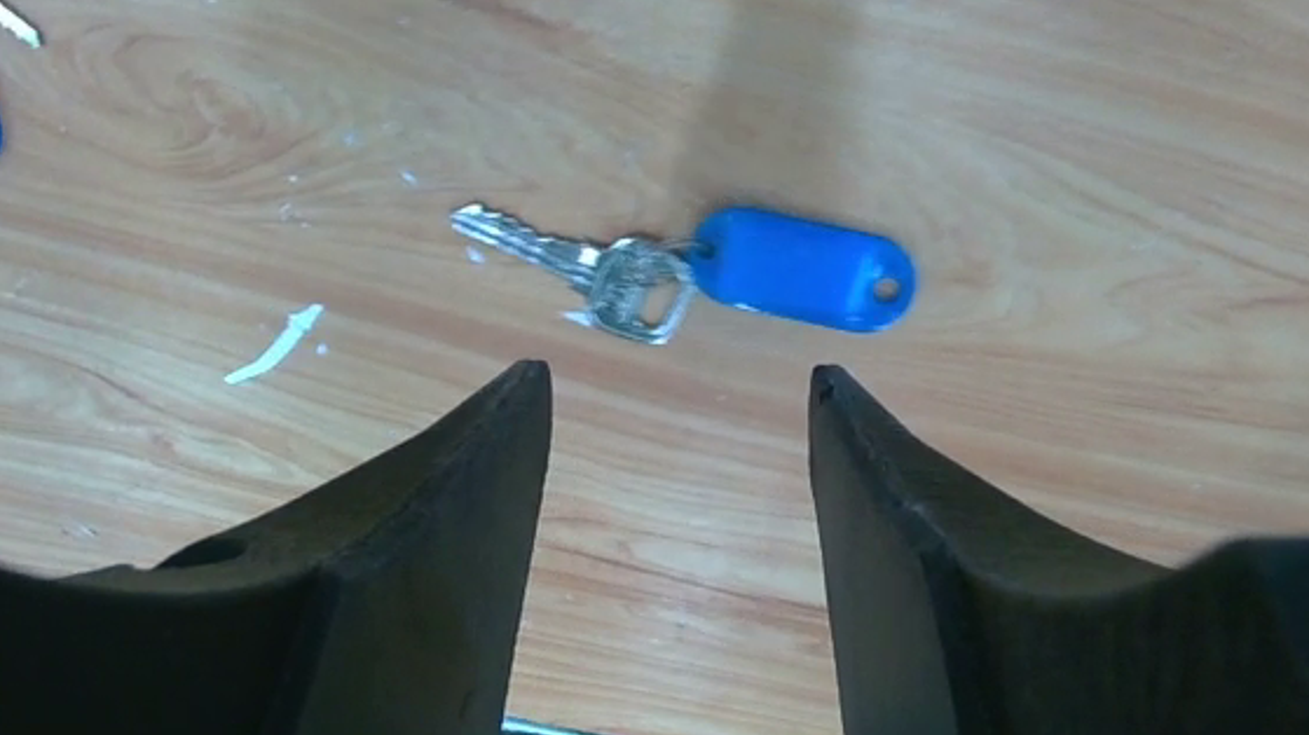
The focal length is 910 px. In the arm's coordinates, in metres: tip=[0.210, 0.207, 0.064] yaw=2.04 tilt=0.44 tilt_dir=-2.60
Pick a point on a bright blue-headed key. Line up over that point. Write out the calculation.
Bright blue-headed key: at (757, 260)
Where the gripper would land: (694, 264)
Gap right in the image ≈ 0.013 m
Gap up in the image ≈ 0.001 m
Image right, in the arm's axes = (cos(yaw), sin(yaw)) = (cos(2.04), sin(2.04)) = (-0.452, 0.892)
Image up, in the arm's axes = (-sin(yaw), cos(yaw)) = (-0.892, -0.452)
Move = gap right * image right + gap up * image up = 0.013 * (-0.452, 0.892) + 0.001 * (-0.892, -0.452) = (-0.007, 0.011) m
New position = tip + move = (0.210, 0.207) + (-0.007, 0.011) = (0.203, 0.218) m
Distance to move = sqrt((-0.007)^2 + 0.011^2) = 0.013 m
Lined up already (within 0.02 m)? 0.013 < 0.02, so yes
